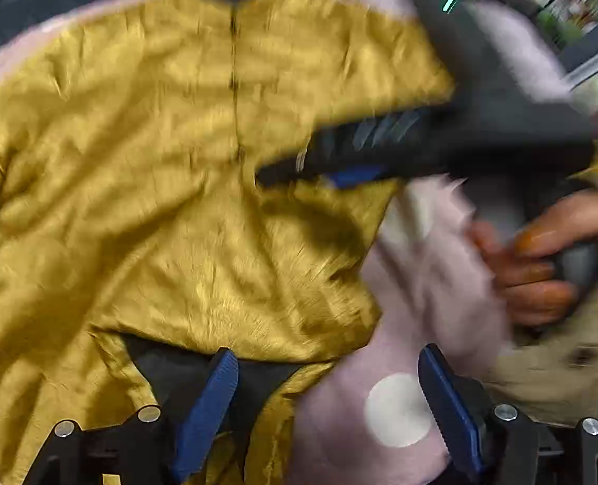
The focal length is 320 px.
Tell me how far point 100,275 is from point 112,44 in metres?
0.230

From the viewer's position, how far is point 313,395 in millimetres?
208

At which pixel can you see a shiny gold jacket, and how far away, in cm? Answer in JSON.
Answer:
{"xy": [162, 164], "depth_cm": 22.1}

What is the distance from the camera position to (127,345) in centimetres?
18.3

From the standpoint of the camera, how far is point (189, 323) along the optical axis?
7.53 inches

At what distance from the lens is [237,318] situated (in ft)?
0.629

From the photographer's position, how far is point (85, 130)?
0.211 metres

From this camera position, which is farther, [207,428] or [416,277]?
[416,277]

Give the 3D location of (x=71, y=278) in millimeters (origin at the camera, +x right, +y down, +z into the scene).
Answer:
(-163, 22, 184)

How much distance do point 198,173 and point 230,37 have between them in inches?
6.64

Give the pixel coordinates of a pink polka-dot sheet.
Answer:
(372, 368)

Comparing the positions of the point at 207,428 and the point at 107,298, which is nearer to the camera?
the point at 207,428

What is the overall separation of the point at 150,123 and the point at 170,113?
0.063 ft

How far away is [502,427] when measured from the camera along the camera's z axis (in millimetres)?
60

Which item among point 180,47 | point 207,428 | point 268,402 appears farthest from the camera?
point 180,47

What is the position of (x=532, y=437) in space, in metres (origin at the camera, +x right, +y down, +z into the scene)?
(0.058, 0.048, 0.052)

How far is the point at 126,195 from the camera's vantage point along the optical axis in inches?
8.11

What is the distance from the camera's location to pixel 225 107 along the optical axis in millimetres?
249

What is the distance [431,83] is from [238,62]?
0.204 meters
